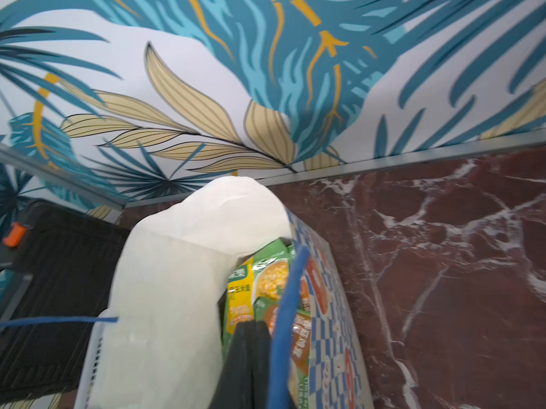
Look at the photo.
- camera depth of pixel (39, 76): 35.3 centimetres
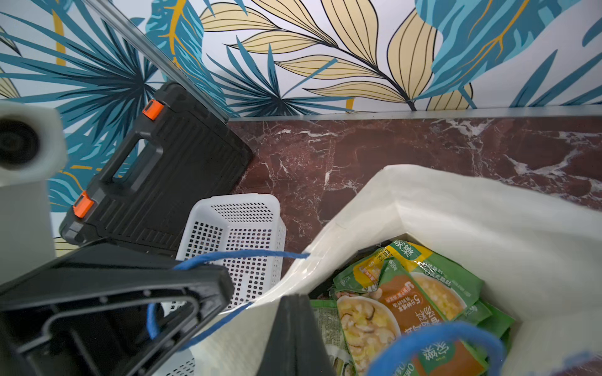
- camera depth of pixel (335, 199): 48.9 centimetres
